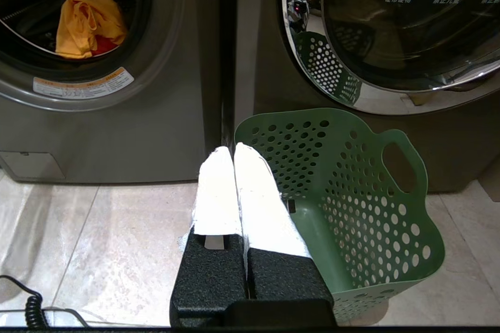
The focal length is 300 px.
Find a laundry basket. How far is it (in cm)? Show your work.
Pixel: (368, 230)
Endpoints: (306, 109), (406, 288)
Size in the image = √((406 - 306)² + (288 - 109)²) = 205 px
Actual size ≈ 39.0 cm
Distance = focal length × actual size / size in the image = 300 × 39.0 / 205 = 57.1 cm
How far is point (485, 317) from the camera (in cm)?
66.3
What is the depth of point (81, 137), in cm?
80.9
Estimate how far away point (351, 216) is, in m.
0.694
